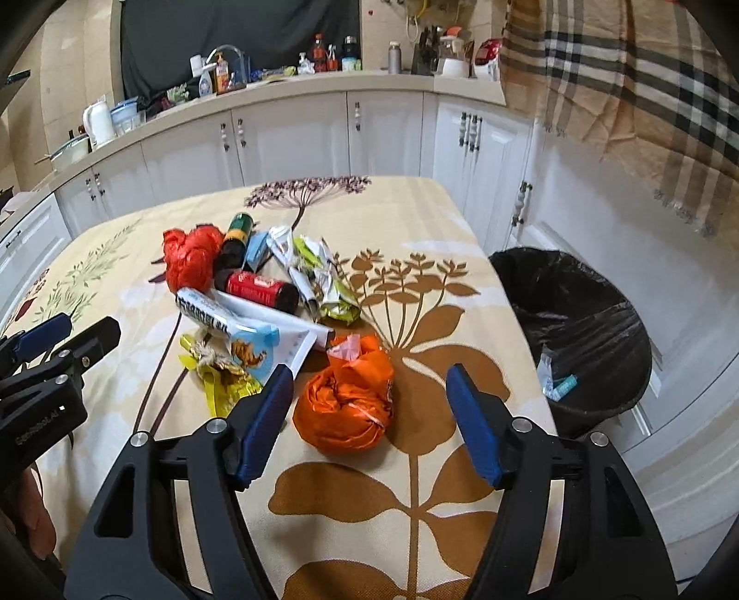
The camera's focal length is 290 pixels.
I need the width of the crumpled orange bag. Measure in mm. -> 40 mm
